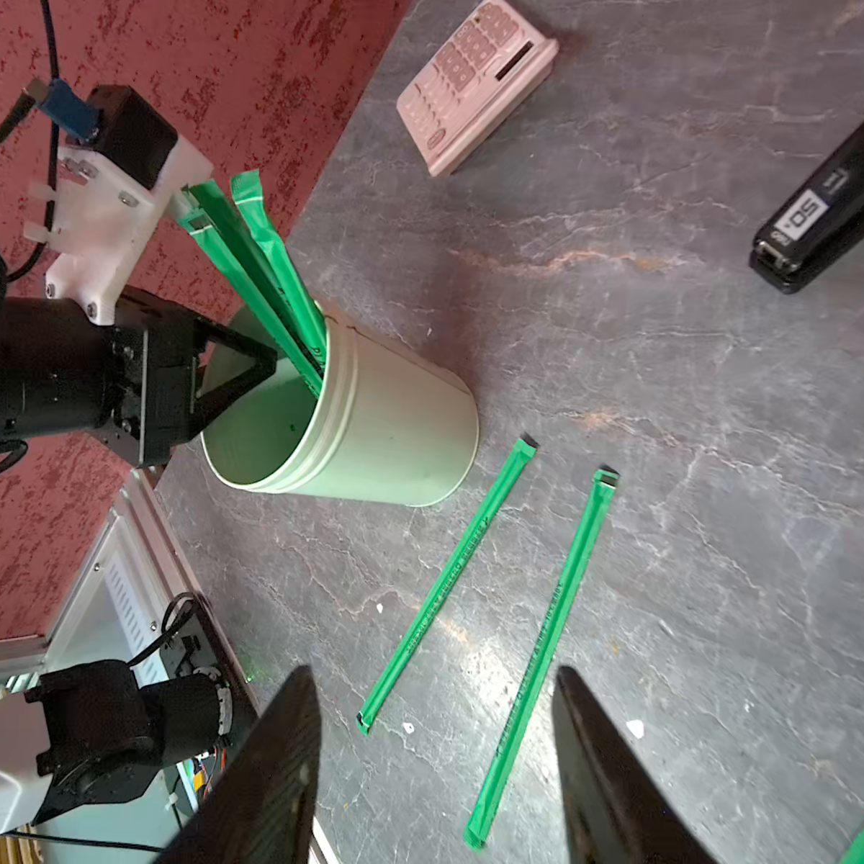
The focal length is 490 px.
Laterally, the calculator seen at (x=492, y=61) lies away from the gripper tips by 0.040 m right.
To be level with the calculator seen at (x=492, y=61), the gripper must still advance 0.404 m.
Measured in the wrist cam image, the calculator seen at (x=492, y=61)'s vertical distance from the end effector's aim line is 0.156 m up.
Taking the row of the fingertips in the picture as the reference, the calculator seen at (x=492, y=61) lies above it.
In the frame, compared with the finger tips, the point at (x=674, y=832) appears lower.
